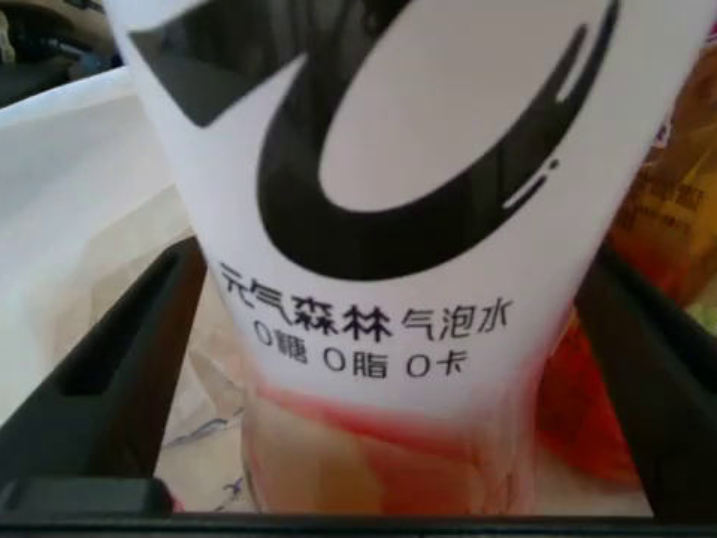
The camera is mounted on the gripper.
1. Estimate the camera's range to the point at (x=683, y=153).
I'd estimate 3.6 in.
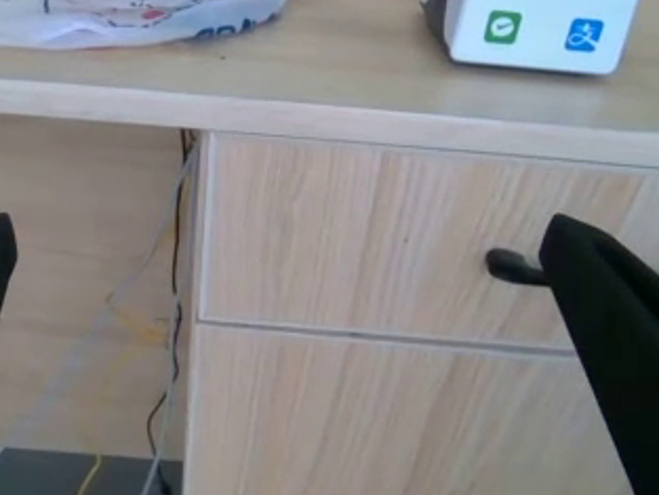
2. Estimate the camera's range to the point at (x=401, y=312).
I'd estimate 17.5 in.
